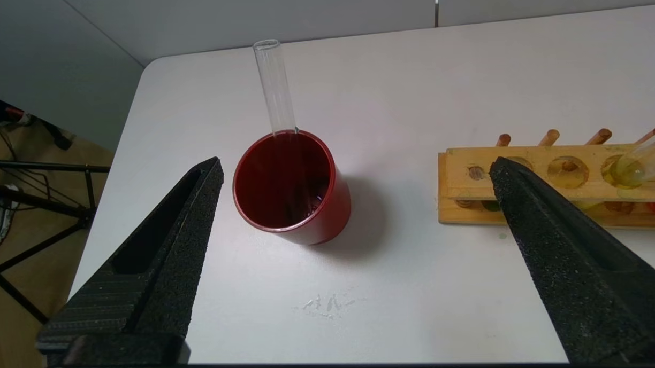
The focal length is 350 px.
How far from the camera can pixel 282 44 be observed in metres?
0.430

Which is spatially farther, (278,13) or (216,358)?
(278,13)

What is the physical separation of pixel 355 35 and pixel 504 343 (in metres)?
0.346

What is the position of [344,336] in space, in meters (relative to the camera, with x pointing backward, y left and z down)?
(-0.298, -0.015, 0.131)

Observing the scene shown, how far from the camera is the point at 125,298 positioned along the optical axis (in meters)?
0.070

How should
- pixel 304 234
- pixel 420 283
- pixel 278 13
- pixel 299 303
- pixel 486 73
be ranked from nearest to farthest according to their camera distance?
pixel 304 234 → pixel 420 283 → pixel 299 303 → pixel 486 73 → pixel 278 13

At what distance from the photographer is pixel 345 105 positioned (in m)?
0.376

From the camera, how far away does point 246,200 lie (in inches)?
10.82

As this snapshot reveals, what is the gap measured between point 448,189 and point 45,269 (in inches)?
69.77

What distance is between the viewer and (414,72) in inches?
14.47

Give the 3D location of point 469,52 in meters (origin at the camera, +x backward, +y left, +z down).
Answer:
(-0.357, -0.149, -0.138)

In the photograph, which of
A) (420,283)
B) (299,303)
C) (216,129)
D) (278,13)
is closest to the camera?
(420,283)

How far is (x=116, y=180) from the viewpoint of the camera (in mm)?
427

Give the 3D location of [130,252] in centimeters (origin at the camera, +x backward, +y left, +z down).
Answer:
(-8.2, 4.7, 1.6)

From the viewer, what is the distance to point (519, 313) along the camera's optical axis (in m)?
0.270

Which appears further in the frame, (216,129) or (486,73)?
(216,129)

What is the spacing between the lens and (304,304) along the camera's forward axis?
31.6cm

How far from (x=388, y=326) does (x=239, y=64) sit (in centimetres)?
35.1

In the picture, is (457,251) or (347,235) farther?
(347,235)

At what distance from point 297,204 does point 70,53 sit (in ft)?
1.414

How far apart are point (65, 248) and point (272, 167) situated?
157.4 centimetres

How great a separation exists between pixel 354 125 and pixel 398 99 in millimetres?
54

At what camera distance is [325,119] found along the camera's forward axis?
0.377m
